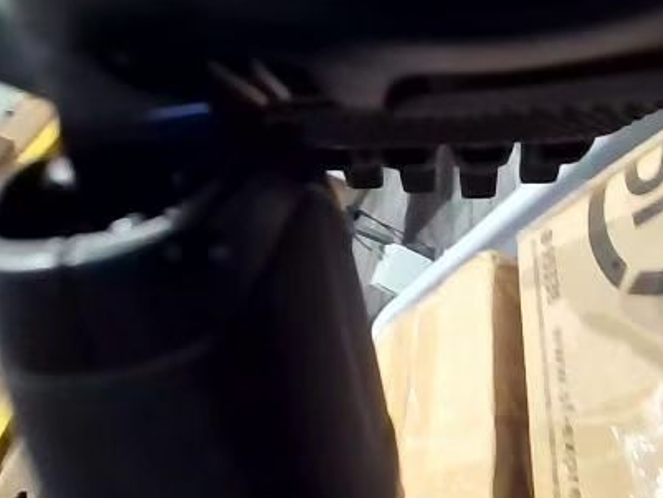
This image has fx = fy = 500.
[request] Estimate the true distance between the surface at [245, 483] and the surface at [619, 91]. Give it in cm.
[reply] 6.2 cm
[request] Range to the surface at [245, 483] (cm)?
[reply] 5.5 cm
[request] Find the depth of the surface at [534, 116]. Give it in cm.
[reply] 6.2 cm
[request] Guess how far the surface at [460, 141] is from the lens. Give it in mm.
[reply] 71 mm
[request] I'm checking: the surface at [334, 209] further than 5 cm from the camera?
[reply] yes
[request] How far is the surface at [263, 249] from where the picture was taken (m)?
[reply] 0.053 m
